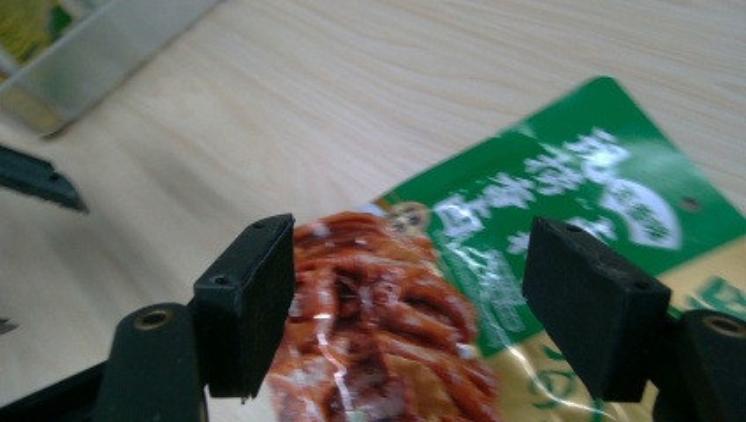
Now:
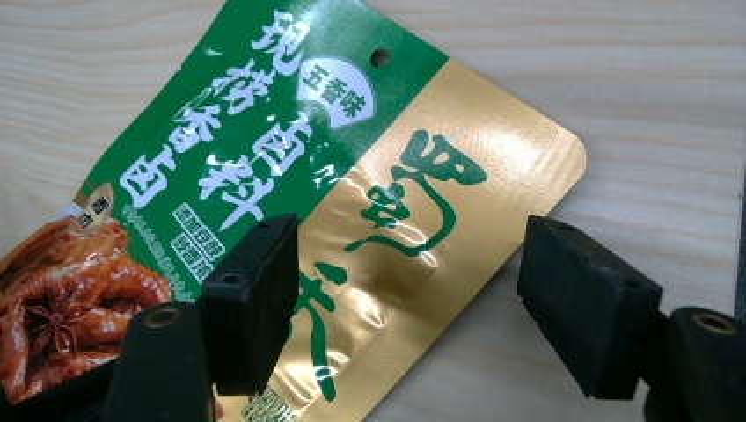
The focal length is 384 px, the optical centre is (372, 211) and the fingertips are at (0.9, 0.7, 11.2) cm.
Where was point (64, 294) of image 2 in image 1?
[372, 278]
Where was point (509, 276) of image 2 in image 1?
out of view
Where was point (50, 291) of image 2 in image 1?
[361, 270]
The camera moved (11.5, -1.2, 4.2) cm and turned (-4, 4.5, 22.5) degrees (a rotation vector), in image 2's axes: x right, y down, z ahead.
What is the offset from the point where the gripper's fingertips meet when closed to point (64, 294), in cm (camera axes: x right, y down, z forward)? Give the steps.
Match in image 1: (372, 278)
Lens distortion: small
With the camera's turn undone = (372, 278) rotated by (4, -4.5, -22.5) degrees = (363, 252)
Disparity in x = 363 - 64 = 299 px
Pixels from centre = 363 - 372 = -9 px
Depth = (focal length · move right - pixels from centre · move ahead) / disparity = (384 · 11.5 - (-9) · 4.2) / 299 = (4416 - (-37.8)) / 299 = 4453.8 / 299 = 14.9 cm
Right of the camera ≈ -12.1 cm
Down from the camera ≈ 3.3 cm
From the fingertips = (right, down, depth) - fingertips = (-12.1, 3.3, 14.9) - (0.9, 0.7, 11.2) = (-13.0, 2.6, 3.7) cm
Between the fingers? no
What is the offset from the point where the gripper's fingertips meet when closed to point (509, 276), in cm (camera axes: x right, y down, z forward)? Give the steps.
Match in image 1: out of view, so can't triangulate
Estimated depth ≈ 11.7 cm
Right of the camera = (x - centre x) · depth / focal length = (509 - 372) · 11.7 / 384 = 4.2 cm
Down from the camera = (y - centre y) · depth / focal length = (276 - 211) · 11.7 / 384 = 2.0 cm
From the fingertips = (right, down, depth) - fingertips = (4.2, 2.0, 11.7) - (0.9, 0.7, 11.2) = (3.3, 1.3, 0.5) cm
Between the fingers? maybe
